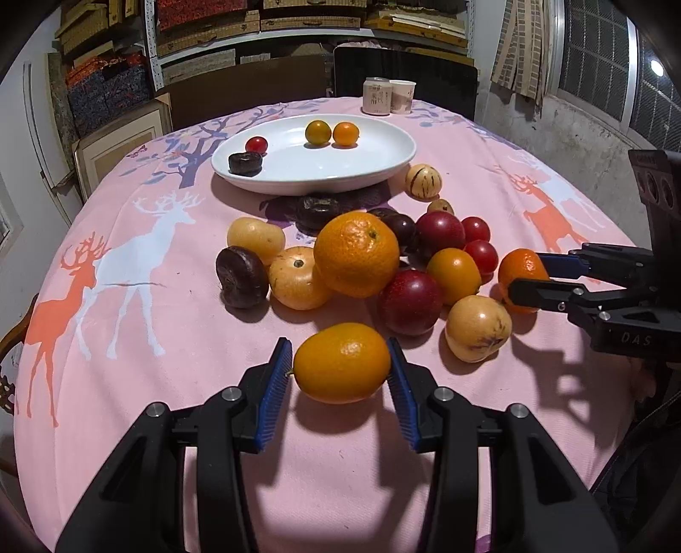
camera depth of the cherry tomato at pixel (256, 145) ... 12.0 in
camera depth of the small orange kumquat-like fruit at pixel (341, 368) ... 3.7 in
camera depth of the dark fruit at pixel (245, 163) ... 10.4 in
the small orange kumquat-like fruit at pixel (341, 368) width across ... 1.6 in
